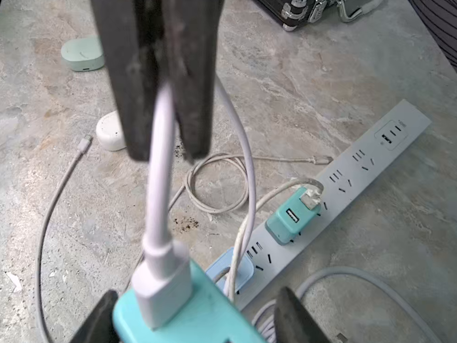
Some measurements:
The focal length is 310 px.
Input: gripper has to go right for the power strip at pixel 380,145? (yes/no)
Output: Yes
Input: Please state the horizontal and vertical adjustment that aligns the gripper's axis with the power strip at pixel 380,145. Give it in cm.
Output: Right 22.6 cm, down 9.7 cm
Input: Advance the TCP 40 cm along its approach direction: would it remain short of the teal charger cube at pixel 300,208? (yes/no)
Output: No
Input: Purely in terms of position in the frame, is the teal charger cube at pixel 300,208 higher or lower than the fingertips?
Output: Higher
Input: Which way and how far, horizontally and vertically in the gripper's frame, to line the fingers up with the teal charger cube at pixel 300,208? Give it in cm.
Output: Right 9.8 cm, down 10.0 cm
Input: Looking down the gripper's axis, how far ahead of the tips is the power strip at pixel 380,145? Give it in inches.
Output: 10.5 in
